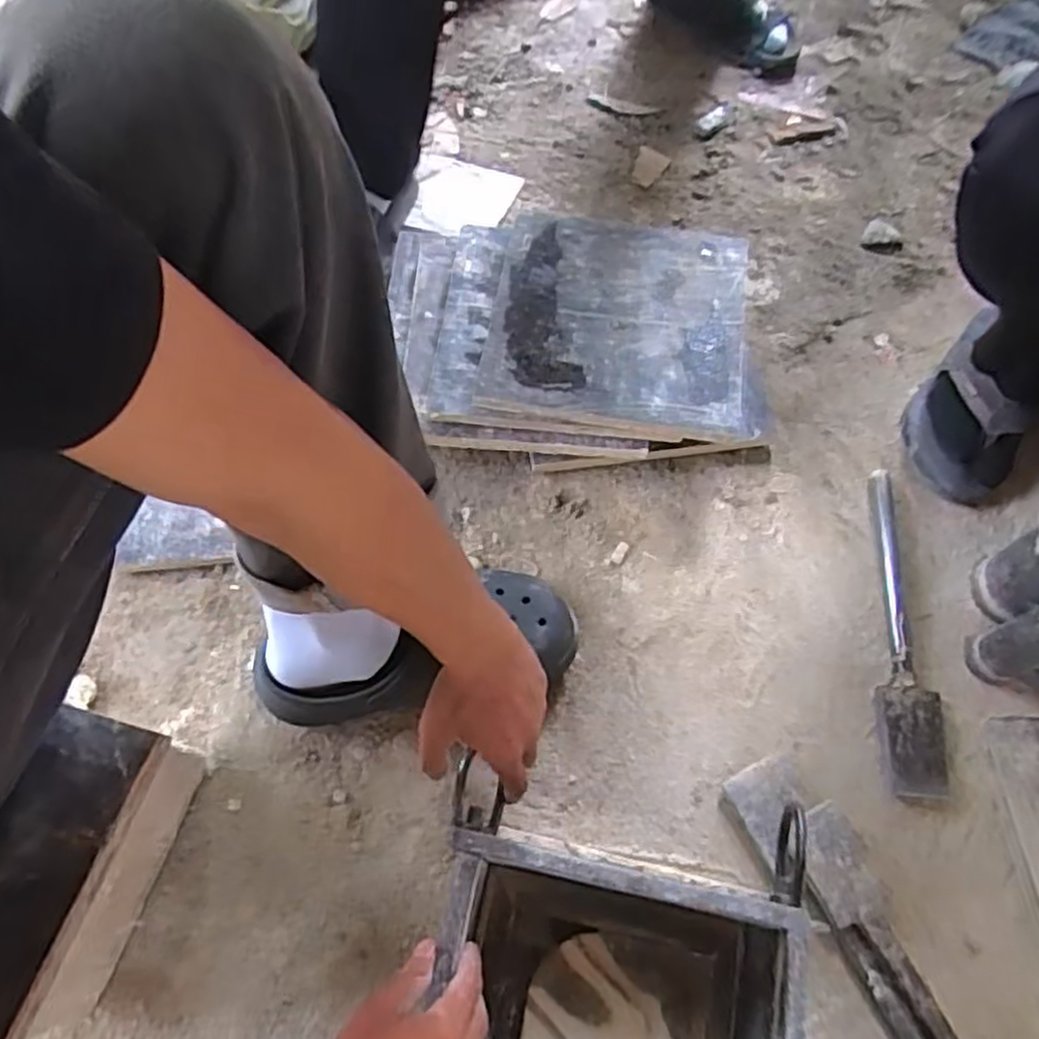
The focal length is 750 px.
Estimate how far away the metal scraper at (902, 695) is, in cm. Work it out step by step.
Endpoints: (871, 475), (923, 801)
Physical span ≈ 30.8 cm
Apparent span = √((923 - 871)² + (801 - 475)²) = 330 px
Distance = focal length × physical span / apparent span = 750 × 30.8 / 330 = 70.0 cm
